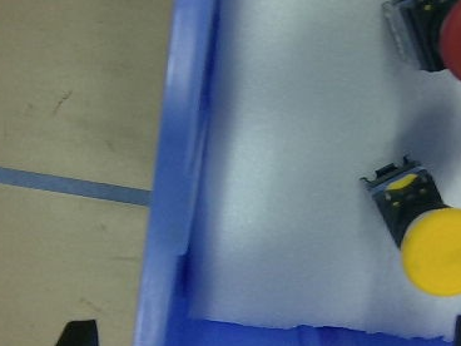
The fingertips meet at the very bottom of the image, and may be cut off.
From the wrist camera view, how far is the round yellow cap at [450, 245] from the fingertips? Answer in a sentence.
The round yellow cap at [450, 245] is located 10.7cm from the end effector's fingertips.
